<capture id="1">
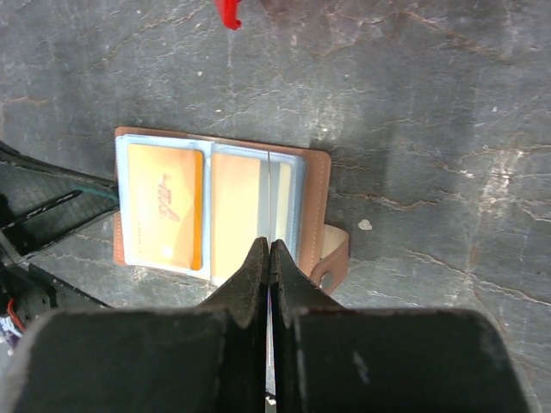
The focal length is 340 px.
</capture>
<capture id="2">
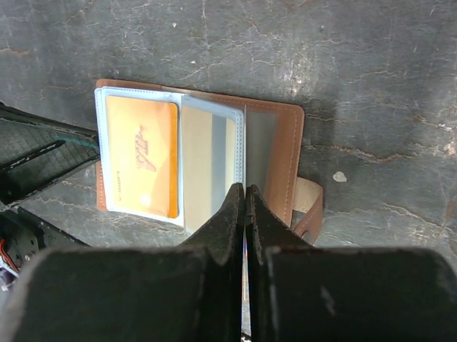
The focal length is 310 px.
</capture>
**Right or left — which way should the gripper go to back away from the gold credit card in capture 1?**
right

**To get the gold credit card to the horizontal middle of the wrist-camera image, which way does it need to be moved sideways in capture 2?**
right

